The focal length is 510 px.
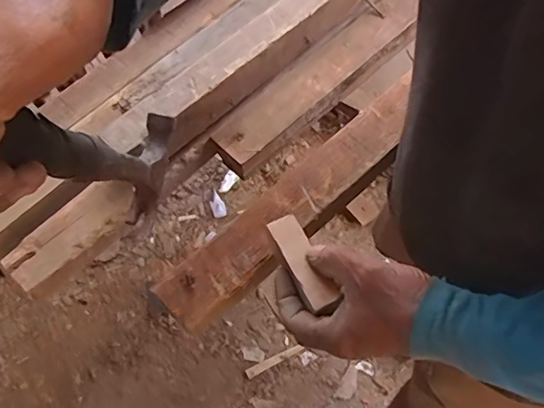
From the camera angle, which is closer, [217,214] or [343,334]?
[343,334]

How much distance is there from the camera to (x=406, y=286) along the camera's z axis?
0.369 m

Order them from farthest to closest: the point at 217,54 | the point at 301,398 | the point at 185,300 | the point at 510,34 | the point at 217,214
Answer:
the point at 217,214 > the point at 301,398 > the point at 217,54 > the point at 185,300 > the point at 510,34

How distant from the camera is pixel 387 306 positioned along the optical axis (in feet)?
1.221

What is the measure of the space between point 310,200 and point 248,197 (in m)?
0.937

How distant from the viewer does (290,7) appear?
580mm

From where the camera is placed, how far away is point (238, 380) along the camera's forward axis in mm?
1176

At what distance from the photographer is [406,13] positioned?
25.69 inches

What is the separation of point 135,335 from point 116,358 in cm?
6.9

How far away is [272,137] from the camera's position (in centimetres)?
57.2

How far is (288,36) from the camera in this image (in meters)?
0.567

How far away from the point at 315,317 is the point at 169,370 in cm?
91.6

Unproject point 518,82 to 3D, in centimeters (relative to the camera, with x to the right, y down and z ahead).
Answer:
(15.7, -7.8, 33.0)

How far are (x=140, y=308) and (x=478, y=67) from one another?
3.649 feet

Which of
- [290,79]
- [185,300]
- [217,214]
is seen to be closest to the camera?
[185,300]

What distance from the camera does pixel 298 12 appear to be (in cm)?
57.6

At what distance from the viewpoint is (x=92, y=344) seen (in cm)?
123.9

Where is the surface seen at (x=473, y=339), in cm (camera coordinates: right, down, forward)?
(13.2, 8.9, 34.1)

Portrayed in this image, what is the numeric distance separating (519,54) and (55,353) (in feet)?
3.970

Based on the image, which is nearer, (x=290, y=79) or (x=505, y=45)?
(x=505, y=45)

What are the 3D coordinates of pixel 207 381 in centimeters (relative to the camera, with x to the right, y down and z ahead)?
(-15.6, 42.4, 122.2)

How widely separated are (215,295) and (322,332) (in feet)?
0.391

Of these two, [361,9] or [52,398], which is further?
[52,398]
